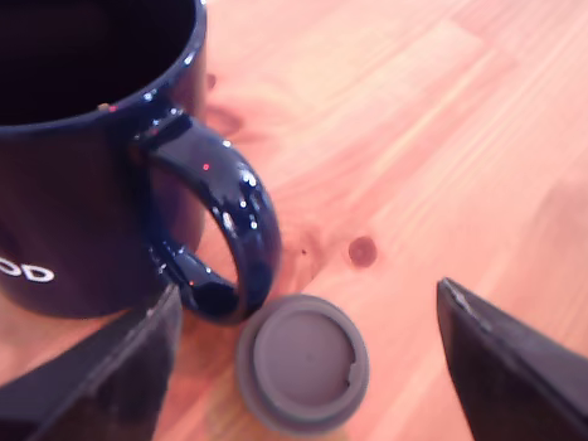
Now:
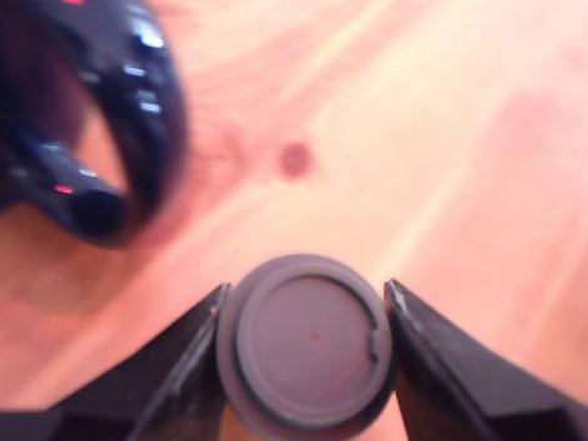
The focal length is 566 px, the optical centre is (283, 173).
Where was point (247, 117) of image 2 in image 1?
[321, 218]
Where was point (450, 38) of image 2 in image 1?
[492, 140]
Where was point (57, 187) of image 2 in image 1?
[185, 281]
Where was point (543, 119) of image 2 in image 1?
[582, 205]
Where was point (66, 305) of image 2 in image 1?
[190, 370]
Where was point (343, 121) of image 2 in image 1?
[400, 217]
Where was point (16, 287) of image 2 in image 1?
hidden
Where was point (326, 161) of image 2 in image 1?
[388, 251]
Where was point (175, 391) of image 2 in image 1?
on the gripper
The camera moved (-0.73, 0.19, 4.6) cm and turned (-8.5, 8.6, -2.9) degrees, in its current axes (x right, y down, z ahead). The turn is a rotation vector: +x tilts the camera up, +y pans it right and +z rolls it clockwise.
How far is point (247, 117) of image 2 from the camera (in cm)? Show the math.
In image 1: (321, 218)
Lens distortion: small
Corrected for the turn = (321, 218) rotated by (8.5, -8.6, 2.9) degrees = (236, 133)
Disparity in y = 133 - 117 = 16 px
Pixels from centre = 133 - 173 = -40 px
Depth = (focal length × move down - pixels from centre × move ahead) / disparity = (566 × 0.19 - (-40) × 4.6) / 16 = (107.54 - (-184)) / 16 = 291.54 / 16 = 18.2 cm
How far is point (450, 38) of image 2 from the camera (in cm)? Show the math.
In image 1: (492, 140)
Lens distortion: small
Corrected for the turn = (492, 140) rotated by (8.5, -8.6, 2.9) degrees = (406, 66)
Disparity in x = 406 - 450 = -44 px
Pixels from centre = 406 - 283 = 123 px
Depth = (focal length × move right - pixels from centre × move ahead) / disparity = (566 × (-0.73) - 123 × 4.6) / (-44) = (-413.18 - 565.8) / (-44) = -978.98 / (-44) = 22.2 cm
